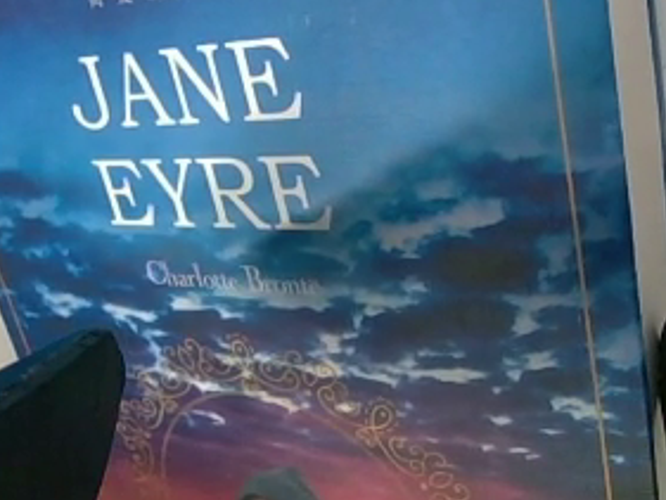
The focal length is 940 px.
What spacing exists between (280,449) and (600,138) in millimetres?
92

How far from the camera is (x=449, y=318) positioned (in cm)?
14.5

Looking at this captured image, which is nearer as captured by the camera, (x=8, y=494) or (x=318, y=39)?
(x=8, y=494)

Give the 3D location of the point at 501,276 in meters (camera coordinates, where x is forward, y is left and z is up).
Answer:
(0.136, -0.025, -0.004)

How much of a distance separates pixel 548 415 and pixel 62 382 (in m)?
0.071

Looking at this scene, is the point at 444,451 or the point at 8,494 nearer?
the point at 8,494

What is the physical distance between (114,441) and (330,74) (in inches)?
4.29

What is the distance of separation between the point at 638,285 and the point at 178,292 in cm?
8.6

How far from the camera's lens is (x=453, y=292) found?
0.465 ft

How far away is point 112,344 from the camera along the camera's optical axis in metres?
0.152

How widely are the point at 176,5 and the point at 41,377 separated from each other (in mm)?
60

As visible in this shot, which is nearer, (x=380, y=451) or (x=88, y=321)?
(x=380, y=451)

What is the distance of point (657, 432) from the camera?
137mm

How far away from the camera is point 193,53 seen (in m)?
0.148

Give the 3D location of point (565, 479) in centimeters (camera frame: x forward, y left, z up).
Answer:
(14.6, -3.7, -3.6)

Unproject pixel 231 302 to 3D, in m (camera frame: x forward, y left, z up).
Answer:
(0.169, 0.018, -0.009)

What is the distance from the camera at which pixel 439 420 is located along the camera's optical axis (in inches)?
6.10

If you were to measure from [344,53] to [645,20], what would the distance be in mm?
43

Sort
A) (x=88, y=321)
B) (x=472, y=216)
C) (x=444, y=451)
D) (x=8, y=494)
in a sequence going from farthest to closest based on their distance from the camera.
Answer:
(x=88, y=321) → (x=444, y=451) → (x=472, y=216) → (x=8, y=494)

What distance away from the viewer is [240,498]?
0.634 ft

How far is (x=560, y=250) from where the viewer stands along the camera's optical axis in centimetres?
12.8

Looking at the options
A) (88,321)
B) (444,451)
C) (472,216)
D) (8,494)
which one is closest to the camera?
(8,494)

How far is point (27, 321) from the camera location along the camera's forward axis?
206 millimetres
